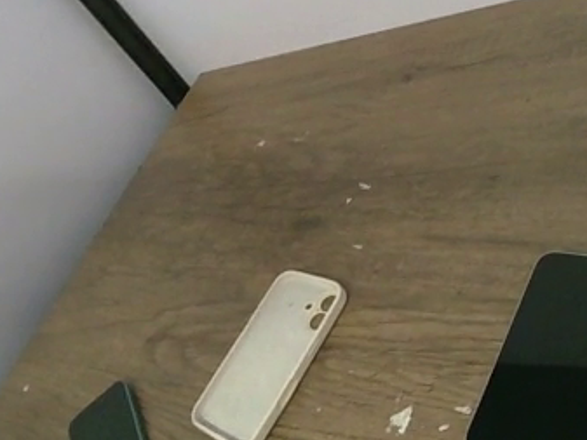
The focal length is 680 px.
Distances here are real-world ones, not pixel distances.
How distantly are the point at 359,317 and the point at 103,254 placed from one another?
39.2 cm

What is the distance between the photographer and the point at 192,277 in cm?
68.0

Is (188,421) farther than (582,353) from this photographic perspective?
Yes

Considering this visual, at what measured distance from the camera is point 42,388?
698mm

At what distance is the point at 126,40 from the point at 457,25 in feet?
1.56

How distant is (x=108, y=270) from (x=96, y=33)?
14.09 inches

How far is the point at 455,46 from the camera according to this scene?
2.246 feet

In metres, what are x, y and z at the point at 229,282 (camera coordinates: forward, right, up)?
(0.642, -0.061, -0.059)

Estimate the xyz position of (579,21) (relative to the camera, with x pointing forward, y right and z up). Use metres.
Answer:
(0.608, 0.254, 0.177)

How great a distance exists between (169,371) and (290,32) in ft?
1.49

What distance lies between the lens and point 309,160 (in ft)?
2.28

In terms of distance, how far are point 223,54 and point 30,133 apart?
0.28 meters

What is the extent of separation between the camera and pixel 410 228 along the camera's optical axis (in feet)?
1.84

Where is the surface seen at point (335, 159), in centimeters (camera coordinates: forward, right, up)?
(67.5, 4.1, 6.1)

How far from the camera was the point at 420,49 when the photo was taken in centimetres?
71.3

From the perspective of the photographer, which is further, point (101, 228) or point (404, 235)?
point (101, 228)

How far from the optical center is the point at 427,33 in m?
0.73

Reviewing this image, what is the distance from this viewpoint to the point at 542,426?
0.40 metres

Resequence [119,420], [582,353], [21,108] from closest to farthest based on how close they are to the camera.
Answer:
[582,353] → [119,420] → [21,108]

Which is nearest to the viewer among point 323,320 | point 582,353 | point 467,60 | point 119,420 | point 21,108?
point 582,353

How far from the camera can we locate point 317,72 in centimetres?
80.1

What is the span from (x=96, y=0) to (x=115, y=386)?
1.781ft

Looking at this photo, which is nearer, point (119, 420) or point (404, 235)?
point (404, 235)
